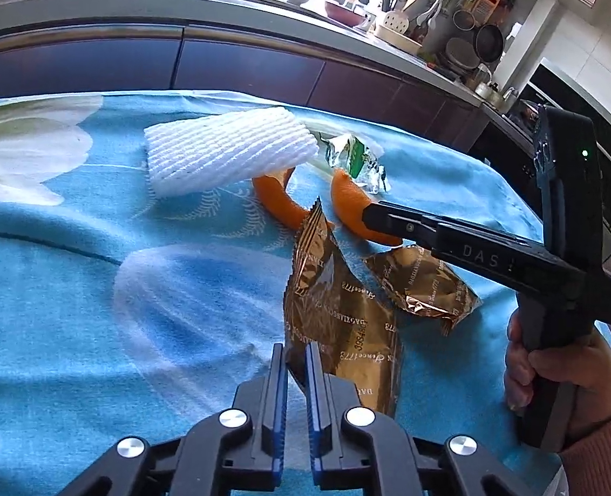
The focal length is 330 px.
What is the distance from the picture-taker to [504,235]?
170 mm

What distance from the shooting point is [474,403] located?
0.185 meters

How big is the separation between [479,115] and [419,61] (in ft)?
1.504

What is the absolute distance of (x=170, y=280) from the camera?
16.0 cm

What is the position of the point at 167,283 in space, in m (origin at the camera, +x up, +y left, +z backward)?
(-0.017, 0.070, -0.157)

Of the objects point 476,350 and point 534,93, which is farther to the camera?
point 534,93

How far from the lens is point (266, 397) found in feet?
0.279

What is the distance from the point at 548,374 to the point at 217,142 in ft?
0.838

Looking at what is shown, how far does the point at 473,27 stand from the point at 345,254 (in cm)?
204.7

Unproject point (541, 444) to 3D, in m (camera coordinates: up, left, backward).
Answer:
(-0.132, -0.167, -0.156)

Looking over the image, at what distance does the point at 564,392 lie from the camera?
0.149 m

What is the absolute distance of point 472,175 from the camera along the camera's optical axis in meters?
0.481

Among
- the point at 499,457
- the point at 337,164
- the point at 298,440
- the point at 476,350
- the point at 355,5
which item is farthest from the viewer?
the point at 355,5

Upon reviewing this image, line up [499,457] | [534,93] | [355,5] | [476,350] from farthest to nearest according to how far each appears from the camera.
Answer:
[534,93], [355,5], [476,350], [499,457]

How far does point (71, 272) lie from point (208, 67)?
51.0 centimetres

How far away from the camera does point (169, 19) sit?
15.99 inches

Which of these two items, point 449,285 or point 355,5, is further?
point 355,5

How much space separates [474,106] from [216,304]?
154.4 centimetres

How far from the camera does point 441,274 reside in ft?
0.771

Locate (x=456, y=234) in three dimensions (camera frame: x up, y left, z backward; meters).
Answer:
(0.007, -0.072, -0.147)

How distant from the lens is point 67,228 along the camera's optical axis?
14.6 centimetres

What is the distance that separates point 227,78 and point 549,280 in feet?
1.988

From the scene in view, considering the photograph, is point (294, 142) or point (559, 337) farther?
point (294, 142)
